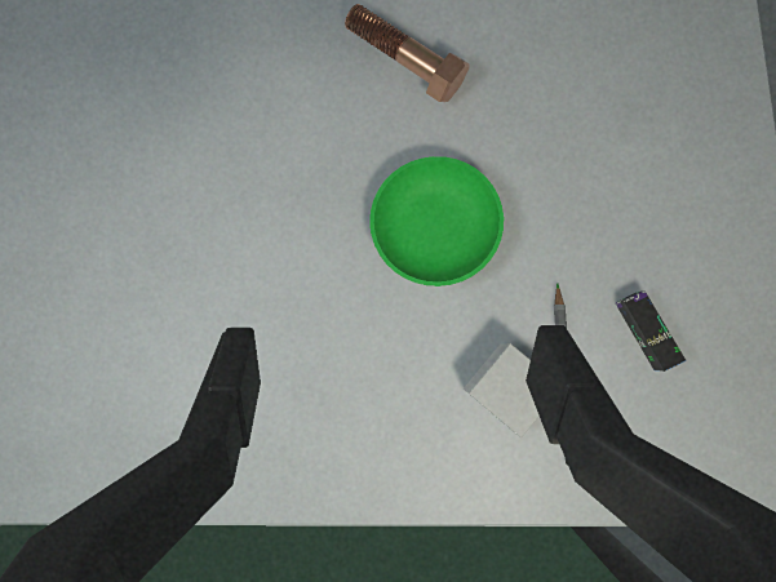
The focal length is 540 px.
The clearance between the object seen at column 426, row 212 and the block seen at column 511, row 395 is 49 mm.
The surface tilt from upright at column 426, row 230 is 90°.
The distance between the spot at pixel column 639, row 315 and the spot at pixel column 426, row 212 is 157 mm.
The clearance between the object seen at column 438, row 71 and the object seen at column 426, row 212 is 44 mm.
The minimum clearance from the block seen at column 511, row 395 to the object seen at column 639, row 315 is 67 mm.
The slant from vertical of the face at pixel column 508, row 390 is 90°.
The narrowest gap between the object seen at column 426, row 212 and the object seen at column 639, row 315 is 89 mm.
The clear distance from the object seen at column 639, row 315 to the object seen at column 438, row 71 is 185 mm.
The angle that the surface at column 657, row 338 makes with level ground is 0°.
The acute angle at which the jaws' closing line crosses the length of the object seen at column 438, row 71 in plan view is 38°.
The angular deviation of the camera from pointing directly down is 7°.
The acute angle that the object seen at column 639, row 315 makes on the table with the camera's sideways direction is 64°.
